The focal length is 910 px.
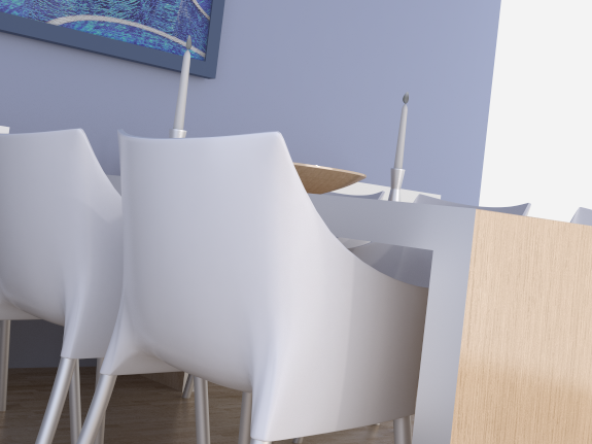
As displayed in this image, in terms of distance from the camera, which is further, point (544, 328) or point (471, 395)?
point (544, 328)

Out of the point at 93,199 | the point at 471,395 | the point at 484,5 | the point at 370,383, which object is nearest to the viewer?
the point at 471,395

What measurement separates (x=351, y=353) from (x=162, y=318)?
0.99ft

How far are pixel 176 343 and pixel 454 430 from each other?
439 mm

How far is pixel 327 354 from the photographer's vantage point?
4.41ft

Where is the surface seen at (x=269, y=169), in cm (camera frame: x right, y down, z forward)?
(-4, -7, 127)

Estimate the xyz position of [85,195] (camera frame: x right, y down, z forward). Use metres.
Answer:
(-0.40, -0.05, 1.72)

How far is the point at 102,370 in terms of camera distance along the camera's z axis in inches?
63.0

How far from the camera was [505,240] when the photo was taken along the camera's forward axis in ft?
4.42

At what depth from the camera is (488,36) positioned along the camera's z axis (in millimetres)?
5016

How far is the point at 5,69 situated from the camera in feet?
10.6

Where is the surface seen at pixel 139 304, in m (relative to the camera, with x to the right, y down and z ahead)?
(-0.26, 0.13, 1.49)

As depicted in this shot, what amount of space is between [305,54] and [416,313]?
2830 mm

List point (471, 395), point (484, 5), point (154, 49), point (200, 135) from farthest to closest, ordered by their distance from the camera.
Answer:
1. point (484, 5)
2. point (200, 135)
3. point (154, 49)
4. point (471, 395)

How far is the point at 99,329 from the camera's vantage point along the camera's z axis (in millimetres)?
1743

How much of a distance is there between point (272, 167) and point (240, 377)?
1.05 feet

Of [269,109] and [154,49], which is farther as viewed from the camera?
[269,109]

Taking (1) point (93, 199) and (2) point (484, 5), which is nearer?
(1) point (93, 199)

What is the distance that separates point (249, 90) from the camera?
13.0ft

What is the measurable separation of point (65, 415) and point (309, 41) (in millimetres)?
2119

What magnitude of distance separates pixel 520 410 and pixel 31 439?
1.52m

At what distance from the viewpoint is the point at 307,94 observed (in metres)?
4.18

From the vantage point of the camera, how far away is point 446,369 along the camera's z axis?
131 centimetres
